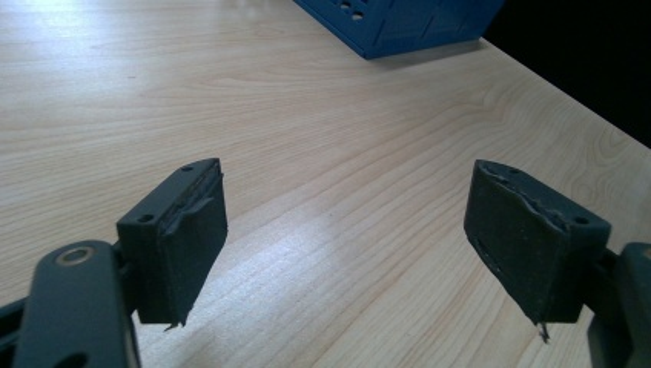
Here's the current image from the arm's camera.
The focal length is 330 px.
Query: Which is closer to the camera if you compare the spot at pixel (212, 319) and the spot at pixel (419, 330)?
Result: spot at pixel (212, 319)
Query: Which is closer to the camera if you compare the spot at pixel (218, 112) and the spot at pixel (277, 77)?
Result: spot at pixel (218, 112)
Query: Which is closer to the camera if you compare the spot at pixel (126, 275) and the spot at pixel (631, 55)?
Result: spot at pixel (126, 275)
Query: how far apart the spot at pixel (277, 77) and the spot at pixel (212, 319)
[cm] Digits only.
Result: 19
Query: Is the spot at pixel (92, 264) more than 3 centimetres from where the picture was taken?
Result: Yep.
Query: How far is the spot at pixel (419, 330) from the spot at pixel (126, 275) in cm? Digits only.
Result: 13
